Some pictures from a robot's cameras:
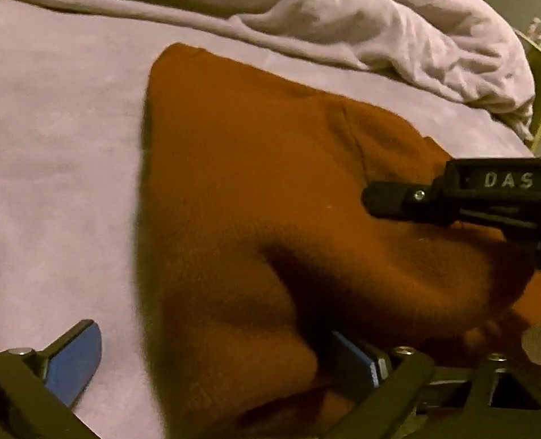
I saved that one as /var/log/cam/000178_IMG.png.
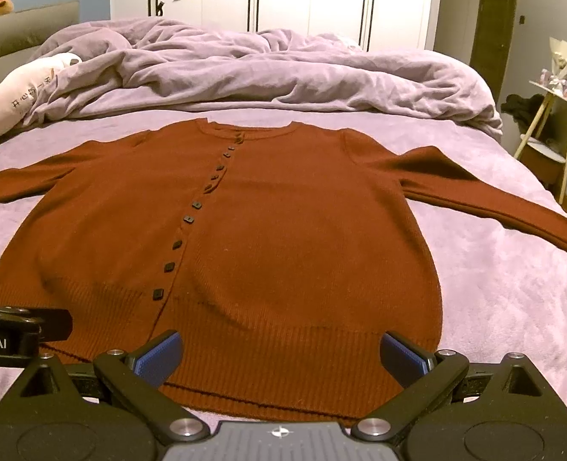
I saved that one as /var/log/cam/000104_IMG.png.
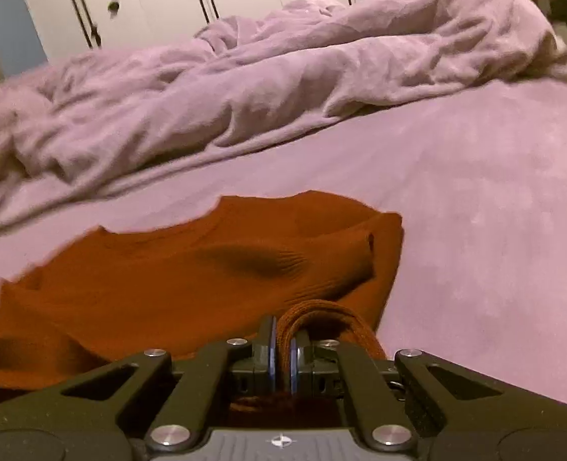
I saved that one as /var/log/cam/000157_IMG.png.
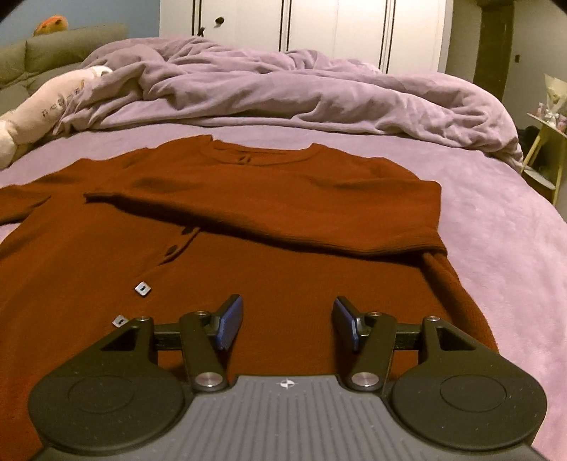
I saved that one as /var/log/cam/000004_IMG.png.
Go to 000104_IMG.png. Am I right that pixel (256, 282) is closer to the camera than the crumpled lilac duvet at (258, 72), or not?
yes
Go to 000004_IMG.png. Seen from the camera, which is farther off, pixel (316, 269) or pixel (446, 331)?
My answer is pixel (316, 269).
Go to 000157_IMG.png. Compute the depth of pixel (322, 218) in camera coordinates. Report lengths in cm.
31.6 centimetres from the camera.
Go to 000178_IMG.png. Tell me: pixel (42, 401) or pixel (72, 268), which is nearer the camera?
Pixel (42, 401) is nearer the lens.
